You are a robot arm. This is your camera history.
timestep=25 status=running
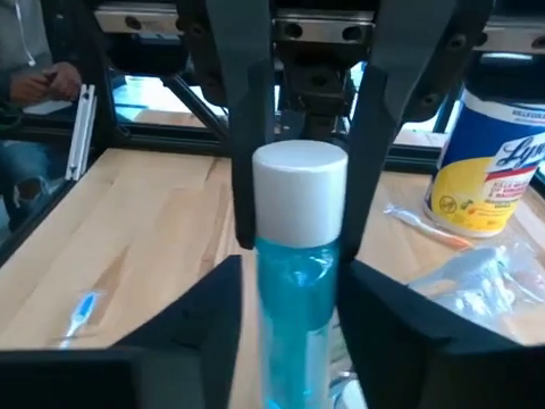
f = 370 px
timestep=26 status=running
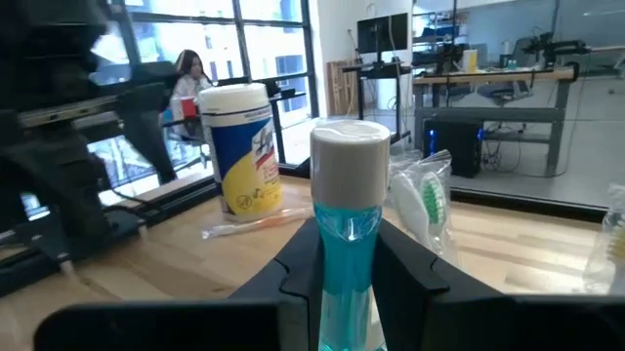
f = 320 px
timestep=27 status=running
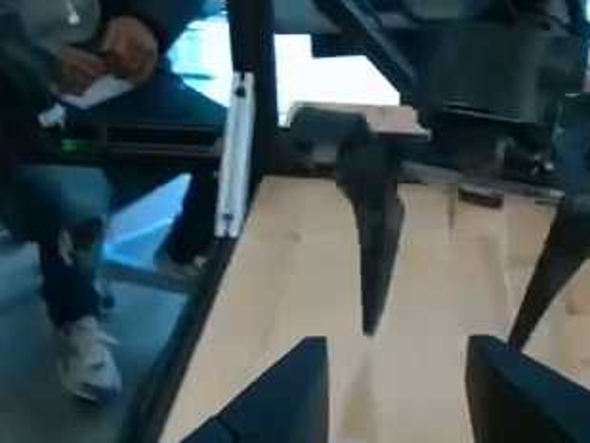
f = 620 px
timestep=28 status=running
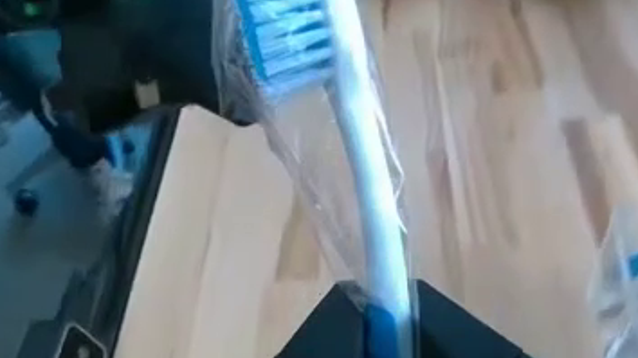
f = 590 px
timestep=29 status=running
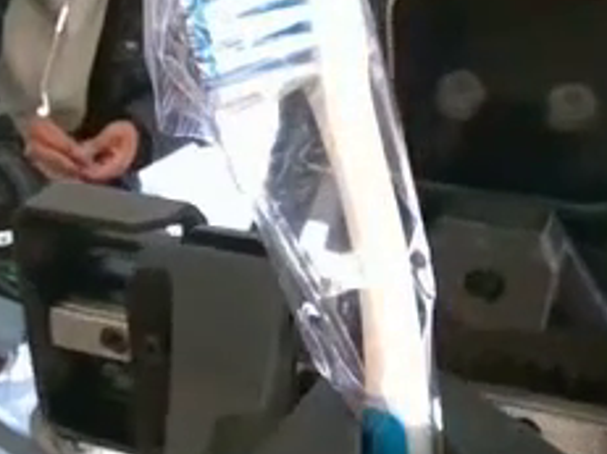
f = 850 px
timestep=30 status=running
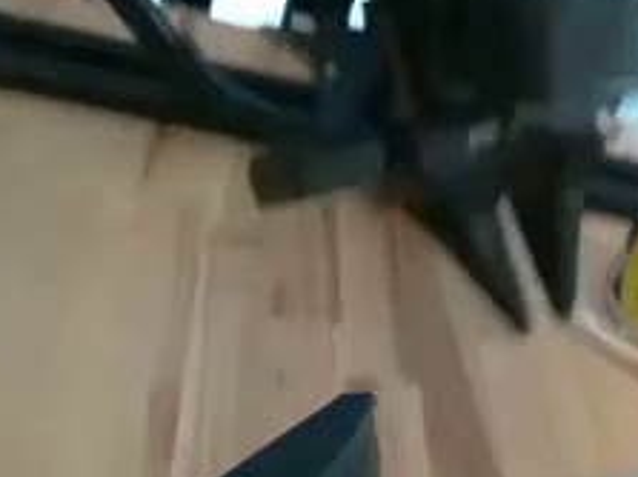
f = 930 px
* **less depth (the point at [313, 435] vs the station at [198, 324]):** The point at [313, 435]
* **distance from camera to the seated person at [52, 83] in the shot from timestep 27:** 655 millimeters
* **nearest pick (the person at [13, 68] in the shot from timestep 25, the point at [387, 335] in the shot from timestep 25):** The point at [387, 335] in the shot from timestep 25
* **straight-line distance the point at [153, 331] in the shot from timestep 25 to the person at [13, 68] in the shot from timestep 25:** 1322 millimeters
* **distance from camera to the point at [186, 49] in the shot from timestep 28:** 175 millimeters
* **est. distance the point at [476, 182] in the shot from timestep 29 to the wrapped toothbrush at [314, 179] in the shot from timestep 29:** 58 millimeters
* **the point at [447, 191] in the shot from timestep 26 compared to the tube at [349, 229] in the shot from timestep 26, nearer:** The tube at [349, 229] in the shot from timestep 26
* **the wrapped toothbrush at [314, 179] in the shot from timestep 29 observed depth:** 95 millimeters
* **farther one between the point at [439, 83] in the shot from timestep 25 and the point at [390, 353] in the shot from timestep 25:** The point at [439, 83] in the shot from timestep 25
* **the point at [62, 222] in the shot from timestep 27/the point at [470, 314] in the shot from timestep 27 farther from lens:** The point at [62, 222] in the shot from timestep 27
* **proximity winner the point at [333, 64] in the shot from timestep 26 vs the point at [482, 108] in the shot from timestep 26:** The point at [482, 108] in the shot from timestep 26
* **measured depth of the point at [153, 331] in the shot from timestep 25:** 62 millimeters
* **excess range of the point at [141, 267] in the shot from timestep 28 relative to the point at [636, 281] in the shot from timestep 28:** 125 millimeters
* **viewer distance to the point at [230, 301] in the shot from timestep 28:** 385 millimeters
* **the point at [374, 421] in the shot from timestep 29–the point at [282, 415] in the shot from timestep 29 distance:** 42 millimeters
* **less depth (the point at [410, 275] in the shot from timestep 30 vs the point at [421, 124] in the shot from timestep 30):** The point at [421, 124] in the shot from timestep 30
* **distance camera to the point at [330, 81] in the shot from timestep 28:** 89 millimeters
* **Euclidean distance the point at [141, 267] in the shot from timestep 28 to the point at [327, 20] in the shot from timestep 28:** 363 millimeters
